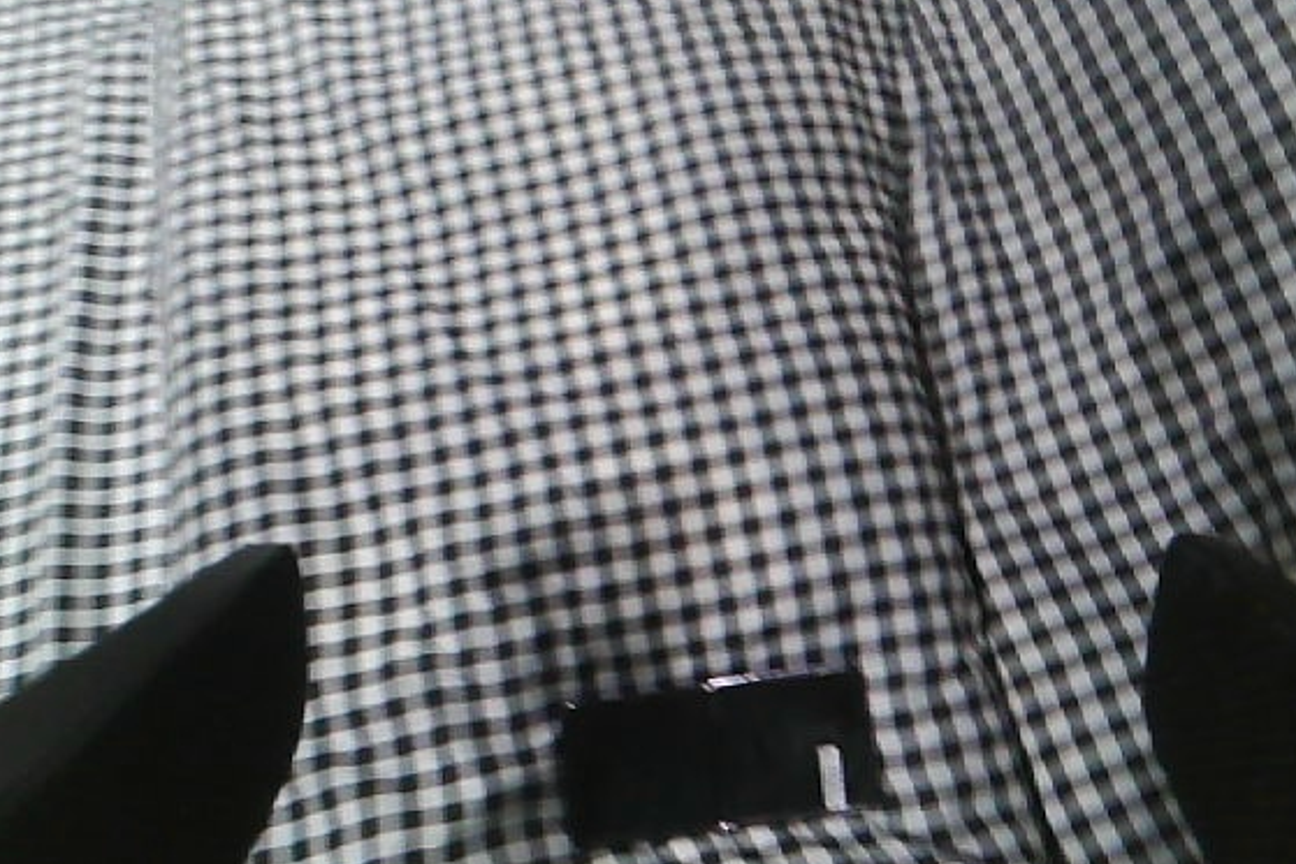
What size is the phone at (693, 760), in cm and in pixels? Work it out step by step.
Actual size ≈ 16.1 cm
Edges: (554, 784), (872, 731)
Size in the image = sqrt((872 - 554)^2 + (784 - 731)^2) = 322 px
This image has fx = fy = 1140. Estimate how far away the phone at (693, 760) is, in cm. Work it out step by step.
Distance from the camera = focal length * actual size / size in the image = 1140 * 16.1 / 322 = 57.0 cm
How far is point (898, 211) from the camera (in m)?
0.73
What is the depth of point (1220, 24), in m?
0.69
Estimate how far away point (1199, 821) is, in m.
0.12
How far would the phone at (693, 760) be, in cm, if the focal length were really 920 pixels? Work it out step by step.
Distance from the camera = focal length * actual size / size in the image = 920 * 16.1 / 322 = 46.0 cm
